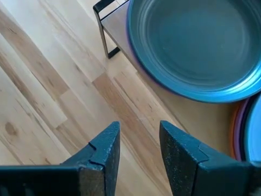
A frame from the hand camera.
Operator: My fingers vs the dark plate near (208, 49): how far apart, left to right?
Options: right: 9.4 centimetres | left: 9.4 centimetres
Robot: right: 9.4 centimetres
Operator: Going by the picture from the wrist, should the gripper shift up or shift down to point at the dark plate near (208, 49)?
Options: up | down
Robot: up
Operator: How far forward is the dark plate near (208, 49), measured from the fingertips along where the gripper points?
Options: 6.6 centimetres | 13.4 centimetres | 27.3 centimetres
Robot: 13.4 centimetres
